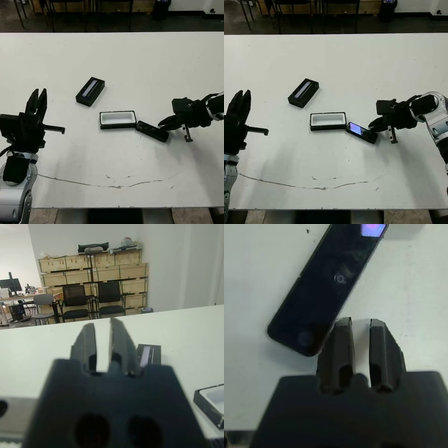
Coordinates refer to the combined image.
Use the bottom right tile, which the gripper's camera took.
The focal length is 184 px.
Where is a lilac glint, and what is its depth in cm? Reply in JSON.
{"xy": [373, 229], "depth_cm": 10.9}
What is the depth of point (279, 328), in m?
0.10
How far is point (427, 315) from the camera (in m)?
0.12
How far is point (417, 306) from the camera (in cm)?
12.3
